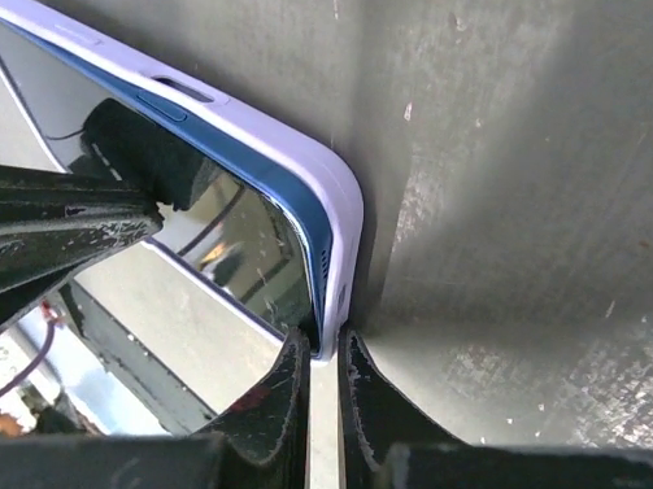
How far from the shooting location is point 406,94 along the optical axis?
0.093 meters

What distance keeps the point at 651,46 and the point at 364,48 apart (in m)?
0.047

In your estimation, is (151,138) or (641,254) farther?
(151,138)

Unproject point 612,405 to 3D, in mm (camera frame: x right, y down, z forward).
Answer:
(57, 32, 98)

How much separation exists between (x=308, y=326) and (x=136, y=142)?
70 millimetres

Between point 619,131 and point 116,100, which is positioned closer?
point 619,131

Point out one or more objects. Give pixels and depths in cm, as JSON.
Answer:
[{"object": "phone", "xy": [239, 245], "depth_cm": 14.0}]

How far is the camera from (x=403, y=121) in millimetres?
97

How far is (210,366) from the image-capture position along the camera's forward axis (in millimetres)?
263

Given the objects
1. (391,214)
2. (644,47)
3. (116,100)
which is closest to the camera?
(644,47)

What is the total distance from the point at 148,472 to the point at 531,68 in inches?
2.87

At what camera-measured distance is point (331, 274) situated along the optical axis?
0.118 meters

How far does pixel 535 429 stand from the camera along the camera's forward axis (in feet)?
0.386

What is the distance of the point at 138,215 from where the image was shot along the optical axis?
148 mm

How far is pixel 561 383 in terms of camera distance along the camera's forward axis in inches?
4.11

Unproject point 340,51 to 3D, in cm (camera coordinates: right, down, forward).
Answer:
(0.3, -3.7, 9.8)

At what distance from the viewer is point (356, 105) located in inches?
4.03

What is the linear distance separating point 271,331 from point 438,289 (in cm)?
6.5
